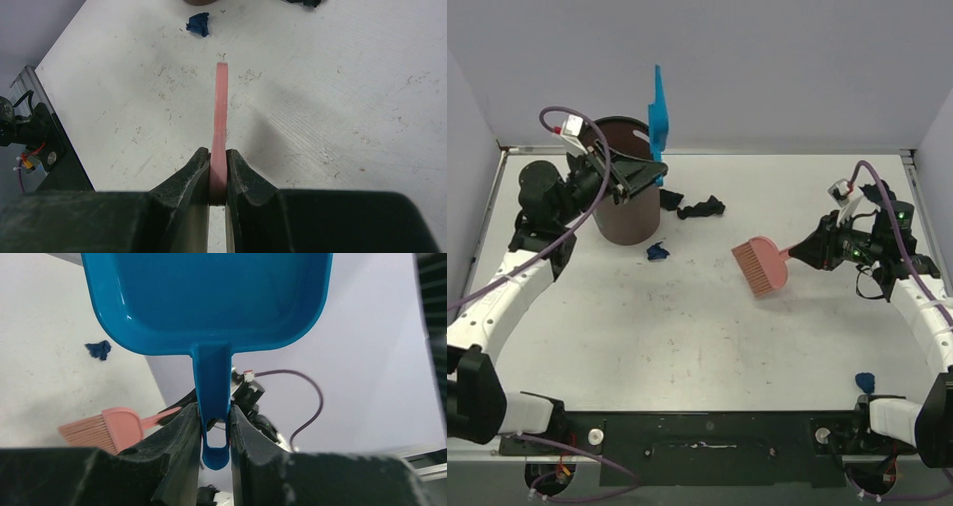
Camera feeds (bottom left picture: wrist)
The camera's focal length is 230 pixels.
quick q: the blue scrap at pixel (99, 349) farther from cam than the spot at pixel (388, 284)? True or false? false
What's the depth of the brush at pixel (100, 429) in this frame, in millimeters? 357 millimeters
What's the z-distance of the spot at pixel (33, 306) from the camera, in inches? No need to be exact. 18 inches
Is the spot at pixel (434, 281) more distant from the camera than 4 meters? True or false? false
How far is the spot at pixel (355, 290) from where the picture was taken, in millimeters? 723 millimeters
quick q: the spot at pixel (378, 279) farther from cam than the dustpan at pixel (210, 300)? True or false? true
